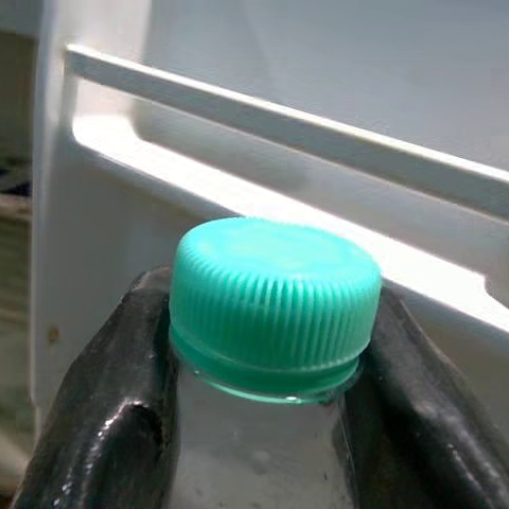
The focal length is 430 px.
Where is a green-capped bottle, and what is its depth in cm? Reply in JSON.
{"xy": [273, 301], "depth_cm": 5.7}
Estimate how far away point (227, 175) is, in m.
0.217
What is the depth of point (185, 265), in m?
0.065
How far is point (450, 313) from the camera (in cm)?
14.1
